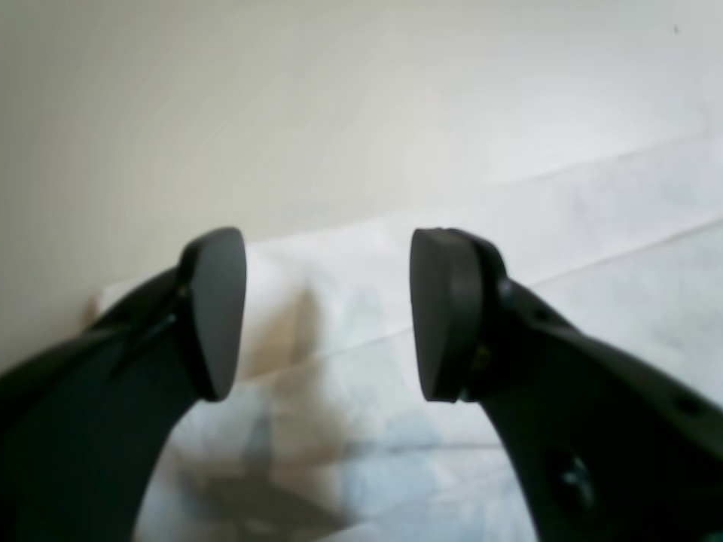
which is deeper the spot at (157, 324) or the spot at (398, 199) spot at (398, 199)
Say the depth of the spot at (505, 144). Give it in inches. 6.6
Is the spot at (308, 225) or the spot at (121, 421) the nearer one? spot at (121, 421)
